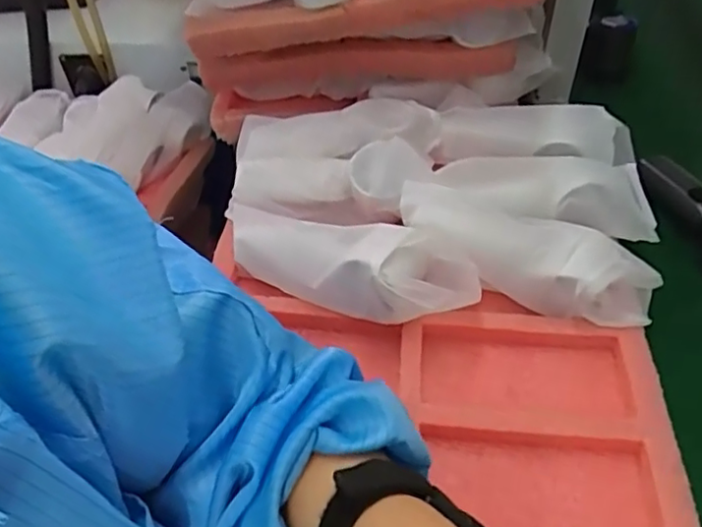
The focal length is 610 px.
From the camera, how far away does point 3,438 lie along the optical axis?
183mm

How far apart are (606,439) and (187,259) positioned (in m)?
0.285

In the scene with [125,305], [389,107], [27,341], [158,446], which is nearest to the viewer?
[27,341]

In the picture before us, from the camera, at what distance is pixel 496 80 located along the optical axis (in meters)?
0.630

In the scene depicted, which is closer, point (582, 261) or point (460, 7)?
point (582, 261)

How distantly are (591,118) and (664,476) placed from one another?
32.2 centimetres

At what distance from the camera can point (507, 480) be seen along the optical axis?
388mm

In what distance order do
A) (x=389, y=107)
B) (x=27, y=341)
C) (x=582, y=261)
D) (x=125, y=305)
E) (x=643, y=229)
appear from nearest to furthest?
(x=27, y=341)
(x=125, y=305)
(x=582, y=261)
(x=643, y=229)
(x=389, y=107)

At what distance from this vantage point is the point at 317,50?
0.601 meters

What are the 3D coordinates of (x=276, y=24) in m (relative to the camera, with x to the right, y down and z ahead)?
(-0.068, -0.219, 0.555)

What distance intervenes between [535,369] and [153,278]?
0.969 ft

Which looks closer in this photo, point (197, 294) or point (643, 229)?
point (197, 294)

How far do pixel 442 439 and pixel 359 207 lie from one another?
210mm

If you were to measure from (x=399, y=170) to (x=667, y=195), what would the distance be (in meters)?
0.258

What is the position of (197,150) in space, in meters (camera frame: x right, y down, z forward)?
(-0.200, -0.146, 0.787)

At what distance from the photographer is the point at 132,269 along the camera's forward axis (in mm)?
246

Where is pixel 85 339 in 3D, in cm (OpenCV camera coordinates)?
(-9.1, 2.6, 20.6)

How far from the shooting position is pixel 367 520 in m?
0.248

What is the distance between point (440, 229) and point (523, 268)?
0.067 m

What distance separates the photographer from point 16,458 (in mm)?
187

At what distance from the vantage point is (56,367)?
0.668 ft

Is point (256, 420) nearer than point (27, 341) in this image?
No

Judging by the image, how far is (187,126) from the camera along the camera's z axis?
28.97 inches
